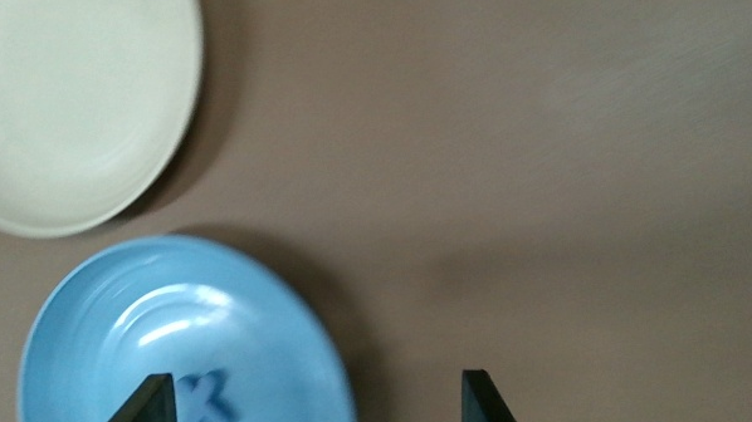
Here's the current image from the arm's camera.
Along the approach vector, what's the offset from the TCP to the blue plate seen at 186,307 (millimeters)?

107 millimeters.

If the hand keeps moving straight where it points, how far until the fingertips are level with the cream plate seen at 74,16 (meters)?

0.138 meters.

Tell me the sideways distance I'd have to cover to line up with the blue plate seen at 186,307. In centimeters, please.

Left 8.1 centimeters.

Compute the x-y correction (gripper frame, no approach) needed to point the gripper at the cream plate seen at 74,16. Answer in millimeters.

Left 150 millimeters, then up 153 millimeters.

